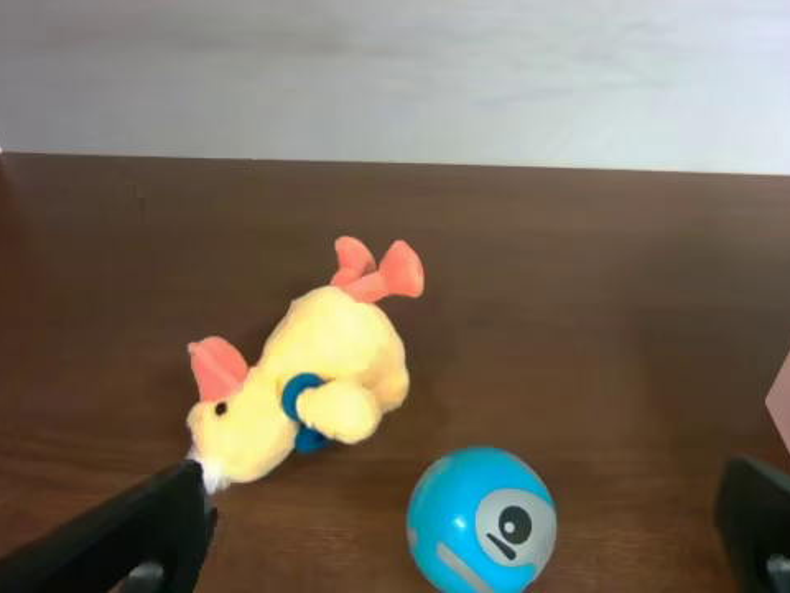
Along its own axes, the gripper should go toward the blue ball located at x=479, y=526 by 0 cm to the right and 8 cm down.
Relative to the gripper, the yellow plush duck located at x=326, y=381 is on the left.
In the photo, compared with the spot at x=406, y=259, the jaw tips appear lower.
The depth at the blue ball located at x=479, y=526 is 19 cm.
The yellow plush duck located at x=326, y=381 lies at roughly 26 cm from the camera.
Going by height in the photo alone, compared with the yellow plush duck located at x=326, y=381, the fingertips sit lower.
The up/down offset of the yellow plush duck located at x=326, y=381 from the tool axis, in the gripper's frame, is 8 cm down.
